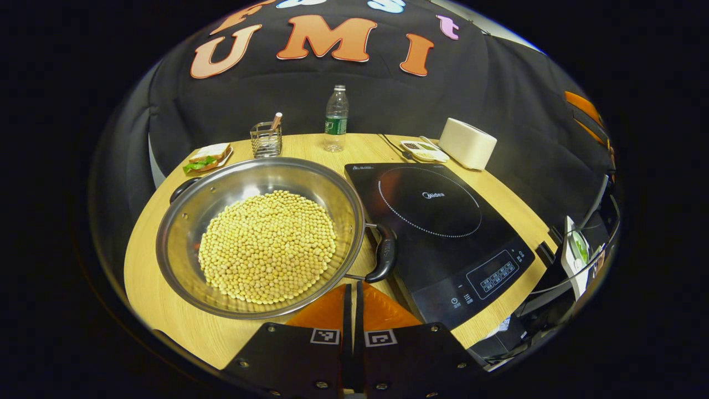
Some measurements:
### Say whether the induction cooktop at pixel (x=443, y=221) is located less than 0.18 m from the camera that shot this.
no

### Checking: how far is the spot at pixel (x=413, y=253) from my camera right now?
0.191 m.

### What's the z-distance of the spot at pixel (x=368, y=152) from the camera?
Roughly 0.532 m from the viewpoint.

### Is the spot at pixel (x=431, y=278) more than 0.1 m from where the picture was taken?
yes

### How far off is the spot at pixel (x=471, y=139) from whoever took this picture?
Around 0.468 m.

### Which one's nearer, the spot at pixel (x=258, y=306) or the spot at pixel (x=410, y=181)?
Pretty sure it's the spot at pixel (x=258, y=306).

